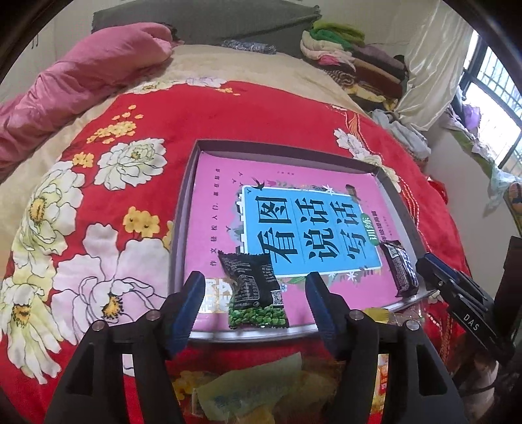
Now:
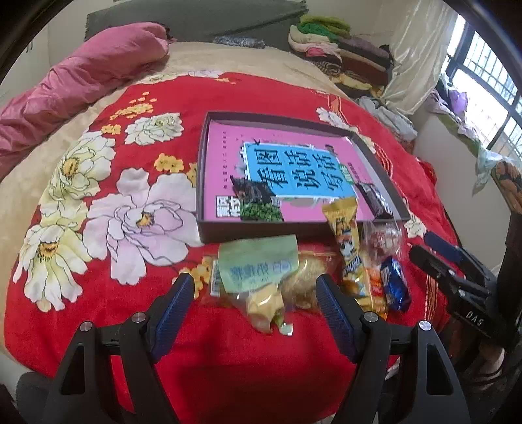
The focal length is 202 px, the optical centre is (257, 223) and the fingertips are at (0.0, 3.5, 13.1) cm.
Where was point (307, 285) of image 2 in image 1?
[307, 402]
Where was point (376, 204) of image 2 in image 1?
[402, 276]
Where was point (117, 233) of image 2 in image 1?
[82, 322]
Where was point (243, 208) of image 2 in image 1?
[233, 314]
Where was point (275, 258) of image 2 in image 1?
[271, 380]
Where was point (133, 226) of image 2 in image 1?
[98, 315]
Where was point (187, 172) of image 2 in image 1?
[163, 236]
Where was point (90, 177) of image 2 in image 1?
[55, 229]
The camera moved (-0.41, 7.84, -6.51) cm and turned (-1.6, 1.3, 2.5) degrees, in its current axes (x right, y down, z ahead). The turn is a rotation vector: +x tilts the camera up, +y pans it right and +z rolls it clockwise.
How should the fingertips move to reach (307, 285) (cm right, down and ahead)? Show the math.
Same point in image 1: (307, 402)
Lens distortion: too large to triangulate
Estimated depth ~ 17.7 cm
Right of the camera ~ 4.7 cm
Down from the camera ~ 5.8 cm
From the fingertips = (right, down, depth) - fingertips = (4.7, 5.8, 17.7) - (0.0, 3.5, 13.1) = (4.7, 2.3, 4.6) cm
Would the fingertips close on that exact spot? no
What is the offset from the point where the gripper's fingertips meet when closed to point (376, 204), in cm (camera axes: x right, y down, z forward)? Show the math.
Same point in image 1: (402, 276)
Lens distortion: too large to triangulate
Estimated depth ~ 26.0 cm
Right of the camera ~ 17.6 cm
Down from the camera ~ -2.7 cm
From the fingertips = (right, down, depth) - fingertips = (17.6, -2.7, 26.0) - (0.0, 3.5, 13.1) = (17.6, -6.2, 12.9) cm
Would the fingertips close on that exact spot? no
